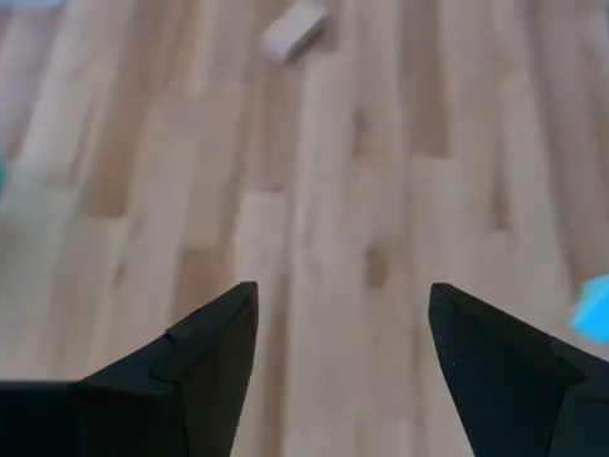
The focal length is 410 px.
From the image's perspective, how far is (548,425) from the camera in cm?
6.3

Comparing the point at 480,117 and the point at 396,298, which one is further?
the point at 480,117

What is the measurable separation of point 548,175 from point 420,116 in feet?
0.400

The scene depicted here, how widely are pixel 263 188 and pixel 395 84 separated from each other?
0.515 feet

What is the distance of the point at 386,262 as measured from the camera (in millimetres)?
318

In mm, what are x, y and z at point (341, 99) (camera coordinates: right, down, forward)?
(33, -114, 364)

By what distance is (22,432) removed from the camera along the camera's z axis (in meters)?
0.035

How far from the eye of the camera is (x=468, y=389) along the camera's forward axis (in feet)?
0.282

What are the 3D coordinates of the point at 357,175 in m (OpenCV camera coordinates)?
(0.044, -0.044, 0.341)

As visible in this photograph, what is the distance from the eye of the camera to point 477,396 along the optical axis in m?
0.083

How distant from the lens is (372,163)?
345mm

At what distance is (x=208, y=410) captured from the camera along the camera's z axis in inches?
2.63

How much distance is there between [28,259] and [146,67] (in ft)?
0.612

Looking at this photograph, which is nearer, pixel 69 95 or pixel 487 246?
pixel 487 246

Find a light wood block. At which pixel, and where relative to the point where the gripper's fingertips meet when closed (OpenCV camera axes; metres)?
(293, 31), offset (-0.022, -0.197, 0.260)

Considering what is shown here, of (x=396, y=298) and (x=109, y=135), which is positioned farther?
(x=109, y=135)

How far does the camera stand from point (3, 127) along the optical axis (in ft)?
1.110

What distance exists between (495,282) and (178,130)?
0.936 ft
